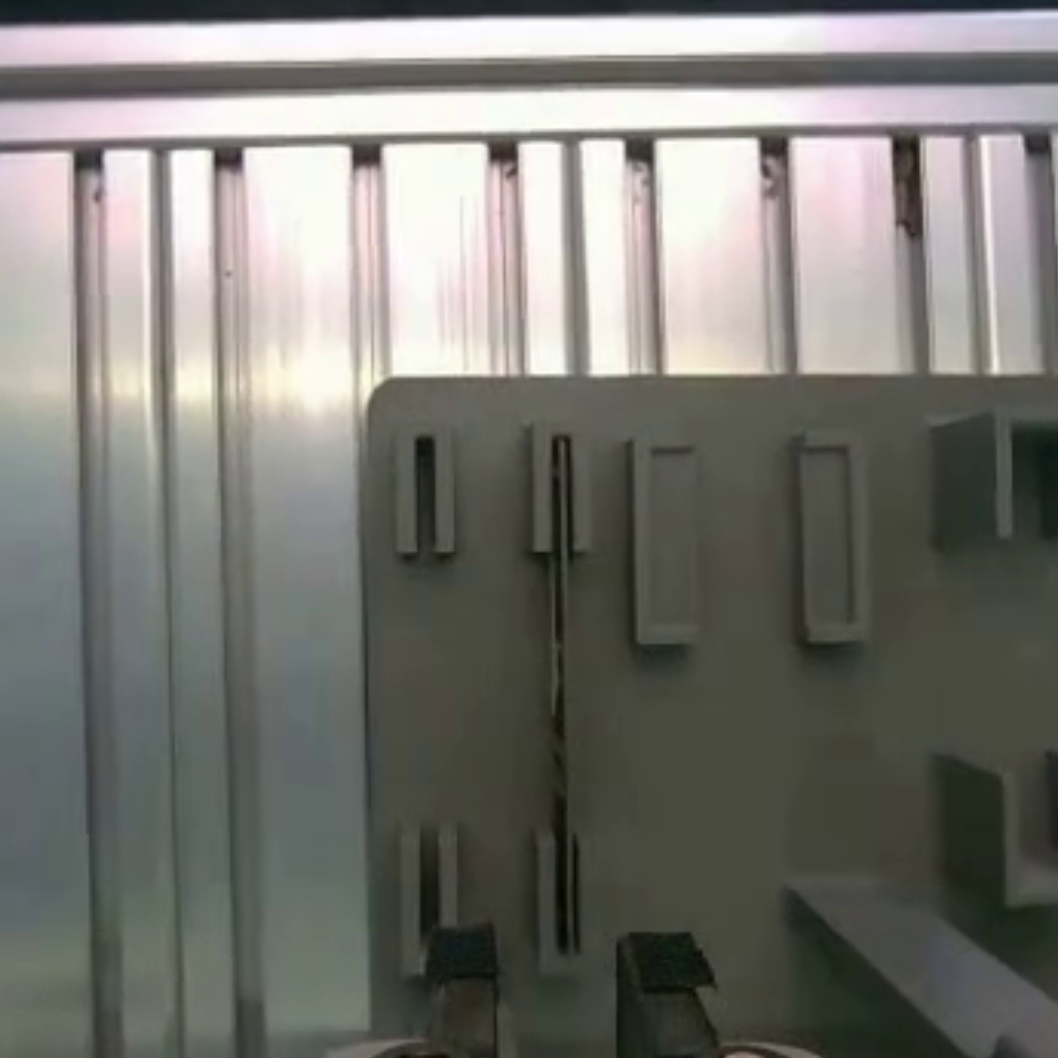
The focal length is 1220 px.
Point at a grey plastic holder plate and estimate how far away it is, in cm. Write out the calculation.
Location: (783, 642)
Endpoints: (371, 766), (1043, 760)
Size in the image = √((1043 - 371)² + (766 - 760)²) = 672 px
True size ≈ 19.0 cm
Distance = focal length · true size / size in the image = 1220 · 19.0 / 672 = 34.5 cm
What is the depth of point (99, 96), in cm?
35.3
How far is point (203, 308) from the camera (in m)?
0.35
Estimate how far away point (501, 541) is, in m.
0.34
